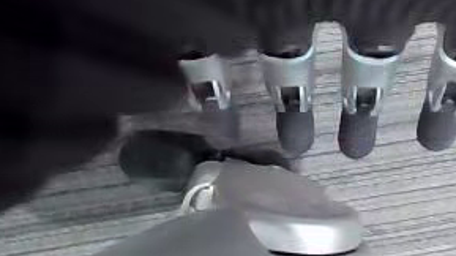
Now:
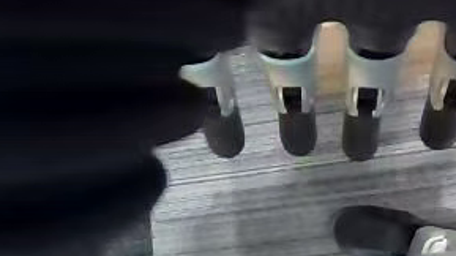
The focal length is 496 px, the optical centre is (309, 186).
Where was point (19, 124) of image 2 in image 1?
on the gripper
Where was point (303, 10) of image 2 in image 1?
on the gripper
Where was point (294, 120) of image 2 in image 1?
on the gripper
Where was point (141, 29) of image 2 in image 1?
on the gripper
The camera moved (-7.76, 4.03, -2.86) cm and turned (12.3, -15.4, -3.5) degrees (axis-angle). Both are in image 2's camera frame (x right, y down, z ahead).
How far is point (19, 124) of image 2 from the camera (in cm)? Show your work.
Match in image 1: it moves with the camera, so can't triangulate
Estimated depth ≈ 5.9 cm
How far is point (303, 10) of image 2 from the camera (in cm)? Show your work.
Match in image 1: it moves with the camera, so can't triangulate
Estimated depth ≈ 10.0 cm
